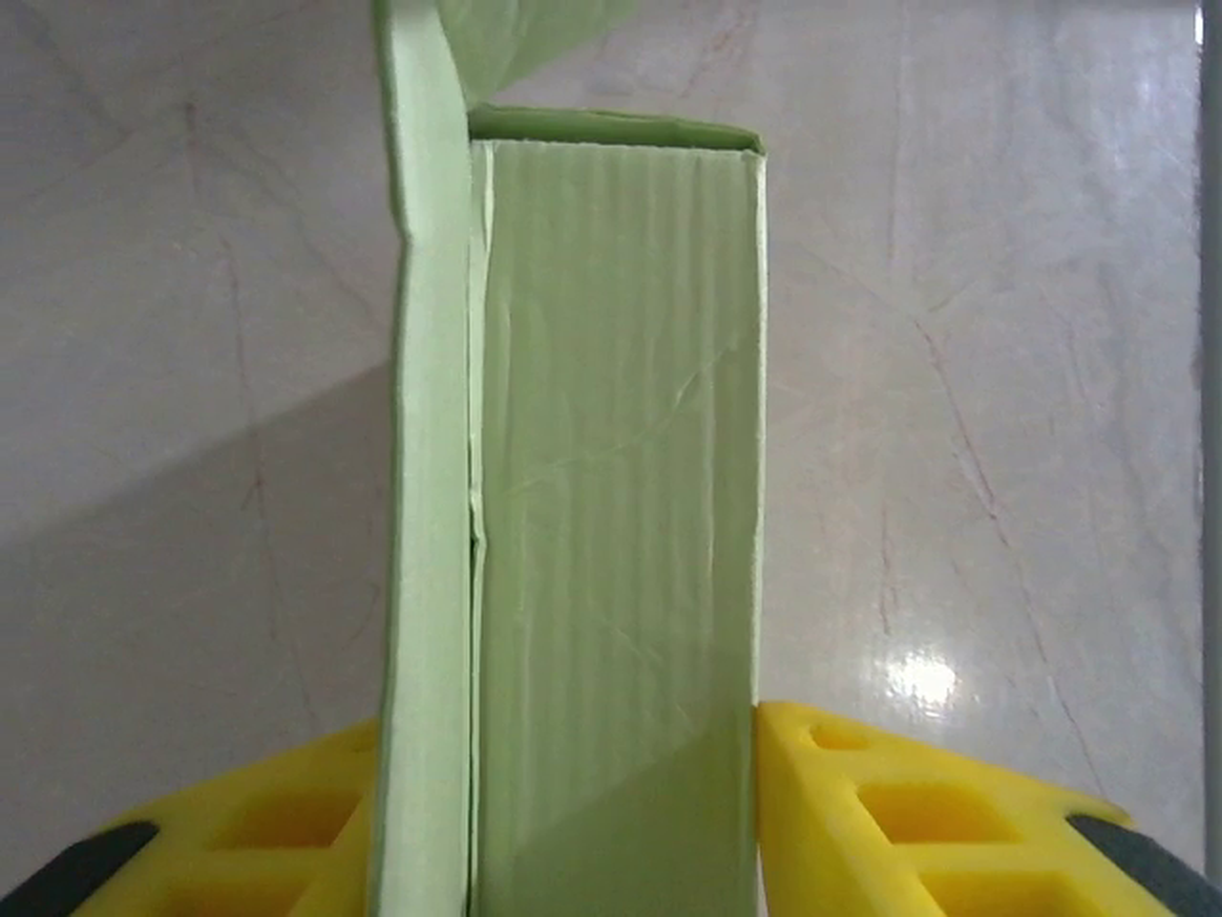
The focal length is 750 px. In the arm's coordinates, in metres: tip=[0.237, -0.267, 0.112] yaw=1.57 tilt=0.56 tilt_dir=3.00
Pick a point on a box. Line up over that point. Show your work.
Box: at (611, 535)
Spot straight below the gripper: (606, 745)
Offset right in the picture ~ 0.000 m
Offset up in the picture ~ 0.026 m
Picture right, in the arm's axes = (cos(yaw), sin(yaw)) = (cos(1.57), sin(1.57)) = (0.001, 1.000)
Picture up, in the arm's axes = (-sin(yaw), cos(yaw)) = (-1.000, 0.001)
Move = offset right * picture right + offset up * picture up = 0.000 * (0.001, 1.000) + 0.026 * (-1.000, 0.001) = (-0.026, 0.000) m
Target = tip + move = (0.237, -0.267) + (-0.026, 0.000) = (0.211, -0.267) m
Distance to move = sqrt((-0.026)**2 + 0.000**2) = 0.026 m
Lined up before the move (within 0.02 m)? 0.026 >= 0.02, so no
